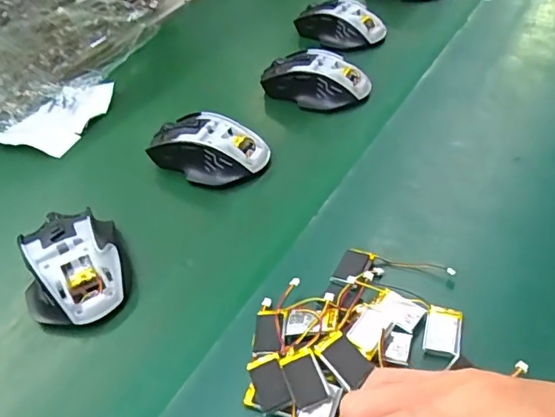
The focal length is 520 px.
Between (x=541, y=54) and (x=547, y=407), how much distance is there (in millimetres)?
484

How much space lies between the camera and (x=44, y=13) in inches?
23.75

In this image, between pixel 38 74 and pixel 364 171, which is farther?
pixel 38 74

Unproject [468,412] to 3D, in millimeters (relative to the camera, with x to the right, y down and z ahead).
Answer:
(62, 66, 169)

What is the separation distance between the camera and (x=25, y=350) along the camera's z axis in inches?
14.25

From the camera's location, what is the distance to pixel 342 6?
0.623 meters

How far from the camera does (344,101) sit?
0.520 meters

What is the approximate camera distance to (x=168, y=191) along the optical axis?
0.465 m

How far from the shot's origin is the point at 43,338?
0.367 m

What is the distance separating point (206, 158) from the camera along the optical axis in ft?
1.496

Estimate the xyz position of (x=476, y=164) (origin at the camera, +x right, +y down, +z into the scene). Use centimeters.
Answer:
(16.5, -3.6, 43.2)

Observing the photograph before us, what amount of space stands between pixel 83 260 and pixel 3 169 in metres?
0.211

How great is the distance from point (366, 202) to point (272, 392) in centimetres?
17.5

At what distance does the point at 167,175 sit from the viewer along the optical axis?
482 mm

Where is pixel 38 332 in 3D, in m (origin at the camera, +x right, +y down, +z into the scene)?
(-0.170, 0.088, 0.370)

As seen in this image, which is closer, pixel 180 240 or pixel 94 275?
pixel 94 275

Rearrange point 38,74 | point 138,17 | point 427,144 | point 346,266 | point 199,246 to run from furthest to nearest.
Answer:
1. point 138,17
2. point 38,74
3. point 427,144
4. point 199,246
5. point 346,266

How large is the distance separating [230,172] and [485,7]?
410mm

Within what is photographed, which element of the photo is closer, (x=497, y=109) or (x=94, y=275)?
(x=94, y=275)

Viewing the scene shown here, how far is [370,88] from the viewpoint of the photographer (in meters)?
0.540

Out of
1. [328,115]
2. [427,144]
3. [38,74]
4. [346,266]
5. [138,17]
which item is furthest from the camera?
[138,17]

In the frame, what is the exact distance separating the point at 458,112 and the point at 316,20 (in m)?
0.232

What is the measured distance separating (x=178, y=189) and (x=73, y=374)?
7.06 inches
